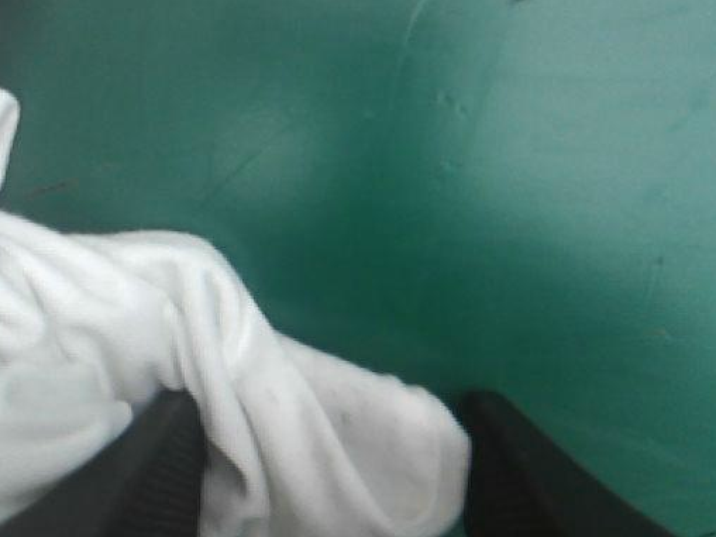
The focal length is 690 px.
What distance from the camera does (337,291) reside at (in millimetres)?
111

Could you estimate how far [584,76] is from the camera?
0.10 meters

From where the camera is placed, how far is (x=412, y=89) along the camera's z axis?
10.0 centimetres

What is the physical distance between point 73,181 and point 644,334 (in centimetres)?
9.2

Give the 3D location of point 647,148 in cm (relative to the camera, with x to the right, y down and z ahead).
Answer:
(4.1, -1.7, 10.2)

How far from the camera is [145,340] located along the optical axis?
0.337 feet

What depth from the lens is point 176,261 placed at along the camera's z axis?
10.4 centimetres

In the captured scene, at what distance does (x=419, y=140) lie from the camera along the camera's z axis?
102 millimetres

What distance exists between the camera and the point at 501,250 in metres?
0.11

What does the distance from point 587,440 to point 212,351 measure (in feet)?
0.21

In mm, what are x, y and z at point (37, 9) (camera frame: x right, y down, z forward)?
(-45, -37, 97)

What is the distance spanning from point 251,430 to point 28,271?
0.04 meters

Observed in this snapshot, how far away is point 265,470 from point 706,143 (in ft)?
0.27

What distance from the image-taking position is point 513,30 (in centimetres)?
9.6

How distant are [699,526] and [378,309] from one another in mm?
68

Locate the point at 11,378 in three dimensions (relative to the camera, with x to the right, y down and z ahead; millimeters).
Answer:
(-45, 14, 89)

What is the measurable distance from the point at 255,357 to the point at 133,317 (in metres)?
0.02

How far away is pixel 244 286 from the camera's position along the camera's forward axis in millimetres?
111
